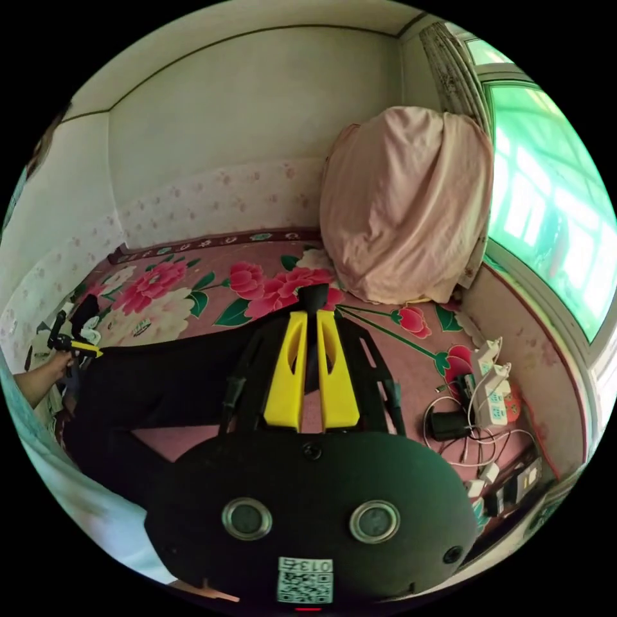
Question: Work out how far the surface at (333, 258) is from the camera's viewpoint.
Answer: around 106.8 centimeters

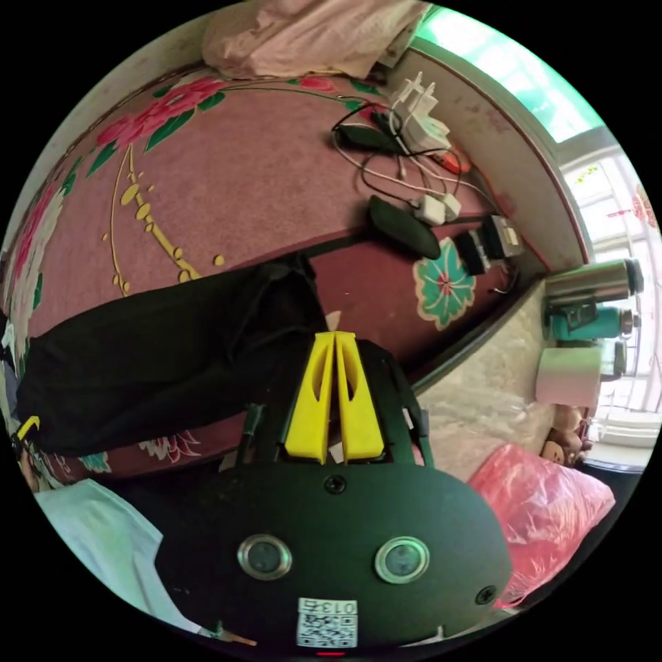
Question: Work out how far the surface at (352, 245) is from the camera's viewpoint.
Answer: around 33.7 centimeters

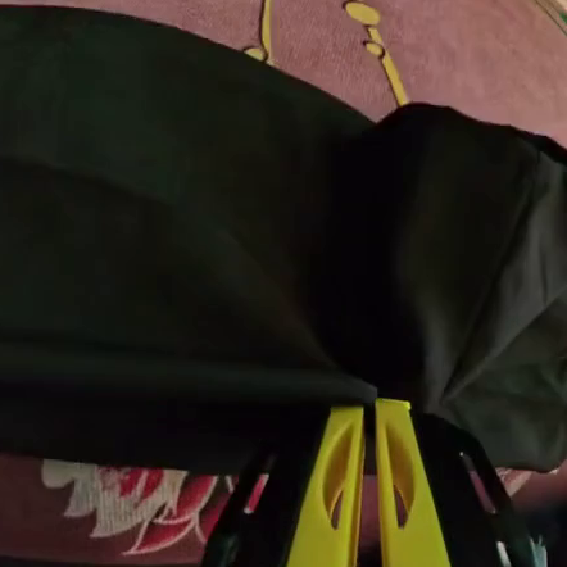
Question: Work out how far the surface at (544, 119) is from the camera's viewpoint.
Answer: around 40.4 centimeters

